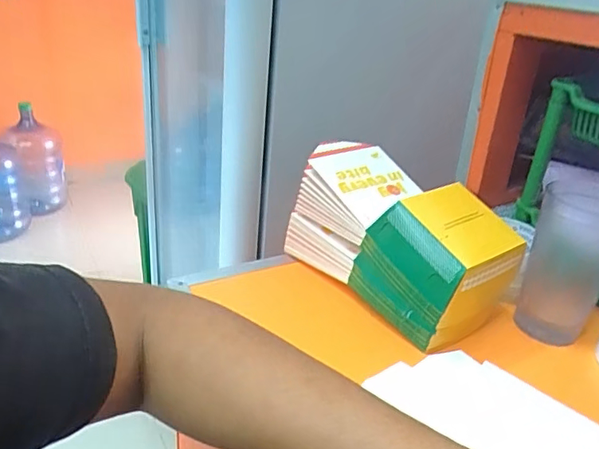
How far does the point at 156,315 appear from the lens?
12.72 inches

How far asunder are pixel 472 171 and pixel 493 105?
86 mm

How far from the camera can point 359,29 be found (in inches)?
21.91

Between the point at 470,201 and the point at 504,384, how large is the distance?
171mm

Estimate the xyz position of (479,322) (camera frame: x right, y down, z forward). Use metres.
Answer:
(0.180, 0.098, 0.525)

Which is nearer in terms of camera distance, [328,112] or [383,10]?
[383,10]

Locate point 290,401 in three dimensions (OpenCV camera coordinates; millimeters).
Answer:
(-5, 101, 297)

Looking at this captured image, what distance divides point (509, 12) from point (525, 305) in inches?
13.53

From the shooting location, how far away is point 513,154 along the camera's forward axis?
689 mm

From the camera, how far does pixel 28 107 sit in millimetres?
1993

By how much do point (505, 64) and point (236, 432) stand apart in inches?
21.20

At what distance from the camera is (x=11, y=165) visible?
188.8 cm

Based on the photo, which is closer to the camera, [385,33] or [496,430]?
[496,430]

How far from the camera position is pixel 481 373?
1.571 ft

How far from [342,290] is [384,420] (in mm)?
277

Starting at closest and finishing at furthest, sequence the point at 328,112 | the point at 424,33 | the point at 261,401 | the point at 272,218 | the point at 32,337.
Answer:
the point at 32,337
the point at 261,401
the point at 424,33
the point at 328,112
the point at 272,218

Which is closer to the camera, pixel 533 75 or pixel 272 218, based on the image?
pixel 533 75

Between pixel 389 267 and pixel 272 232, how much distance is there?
2.601 feet

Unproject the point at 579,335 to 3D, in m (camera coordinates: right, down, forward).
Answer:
(0.279, 0.111, 0.525)

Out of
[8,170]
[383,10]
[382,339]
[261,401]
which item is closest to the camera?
[261,401]

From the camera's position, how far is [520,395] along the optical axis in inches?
18.39

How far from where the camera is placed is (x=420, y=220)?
0.476 m

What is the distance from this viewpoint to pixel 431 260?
46.1 cm
